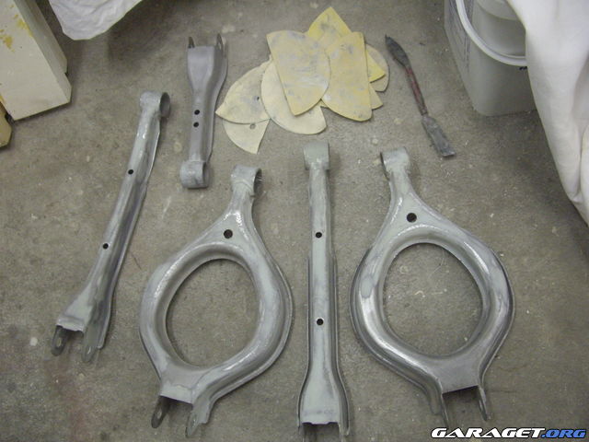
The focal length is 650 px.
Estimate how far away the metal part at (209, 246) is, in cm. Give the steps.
Endpoints: (257, 168), (153, 426)
True size ≈ 35.1 cm
Size in pixels = √((257 - 153)² + (426 - 168)²) = 278 px
Distance from the camera = focal length × true size / size in pixels = 650 × 35.1 / 278 = 82.1 cm
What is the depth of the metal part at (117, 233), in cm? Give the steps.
Endpoints: (158, 92), (83, 359)
True size ≈ 38.0 cm
Size in pixels = √((158 - 83)² + (359 - 92)²) = 277 px
Distance from the camera = focal length × true size / size in pixels = 650 × 38.0 / 277 = 89.2 cm
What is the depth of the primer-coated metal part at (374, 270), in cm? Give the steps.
Endpoints: (384, 152), (487, 417)
True size ≈ 34.3 cm
Size in pixels = √((487 - 384)² + (417 - 152)²) = 284 px
Distance from the camera = focal length × true size / size in pixels = 650 × 34.3 / 284 = 78.5 cm
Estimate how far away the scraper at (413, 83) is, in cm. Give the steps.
Endpoints: (386, 35), (448, 158)
True size ≈ 19.1 cm
Size in pixels = √((448 - 386)² + (158 - 35)²) = 138 px
Distance from the camera = focal length × true size / size in pixels = 650 × 19.1 / 138 = 90.0 cm
